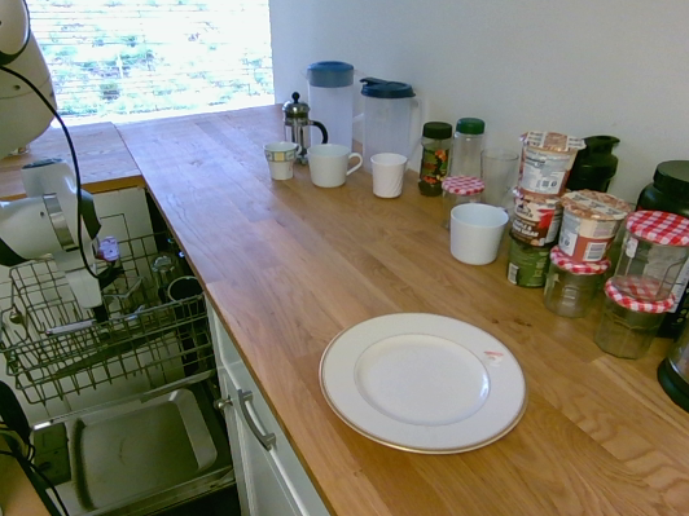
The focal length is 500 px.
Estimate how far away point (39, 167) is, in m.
0.834
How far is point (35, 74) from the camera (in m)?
0.654
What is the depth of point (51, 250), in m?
0.818
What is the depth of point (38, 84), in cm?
64.9
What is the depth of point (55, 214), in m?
0.795
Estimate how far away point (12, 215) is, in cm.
77.9
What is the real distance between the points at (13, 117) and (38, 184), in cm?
21.3
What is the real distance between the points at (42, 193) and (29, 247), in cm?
9.3
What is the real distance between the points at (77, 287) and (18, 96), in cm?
36.9
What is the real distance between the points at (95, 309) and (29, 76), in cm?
50.0
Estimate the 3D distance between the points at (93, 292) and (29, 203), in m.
0.192
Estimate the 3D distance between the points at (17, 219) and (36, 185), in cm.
8.7
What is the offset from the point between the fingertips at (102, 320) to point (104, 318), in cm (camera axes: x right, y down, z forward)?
0.8, -0.3, -1.0
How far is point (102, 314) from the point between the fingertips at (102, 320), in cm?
2.3
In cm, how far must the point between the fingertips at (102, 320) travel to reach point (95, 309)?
4.2
